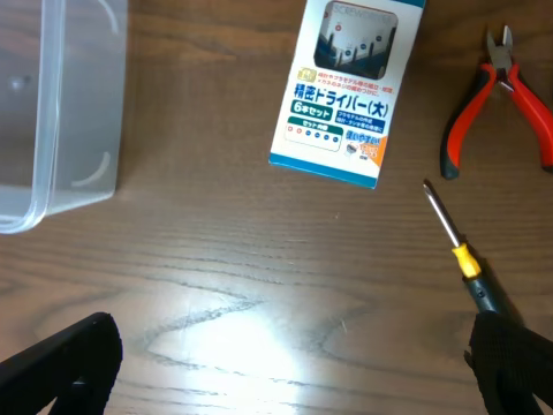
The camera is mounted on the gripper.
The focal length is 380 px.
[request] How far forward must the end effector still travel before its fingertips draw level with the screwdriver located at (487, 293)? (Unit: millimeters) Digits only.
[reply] 143
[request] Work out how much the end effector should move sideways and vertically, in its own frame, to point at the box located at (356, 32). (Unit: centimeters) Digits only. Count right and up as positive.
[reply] (4.4, 7.3)
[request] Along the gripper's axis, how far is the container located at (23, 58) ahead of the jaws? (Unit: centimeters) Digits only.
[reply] 23.1
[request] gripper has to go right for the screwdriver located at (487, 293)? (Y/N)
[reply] Y
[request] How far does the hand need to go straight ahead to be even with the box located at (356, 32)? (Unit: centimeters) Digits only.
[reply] 19.9
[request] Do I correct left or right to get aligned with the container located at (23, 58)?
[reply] left
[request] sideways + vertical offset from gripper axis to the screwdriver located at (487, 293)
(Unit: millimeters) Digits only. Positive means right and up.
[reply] (141, -95)
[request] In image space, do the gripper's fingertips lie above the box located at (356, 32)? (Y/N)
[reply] N
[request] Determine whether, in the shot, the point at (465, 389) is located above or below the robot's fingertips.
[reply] below
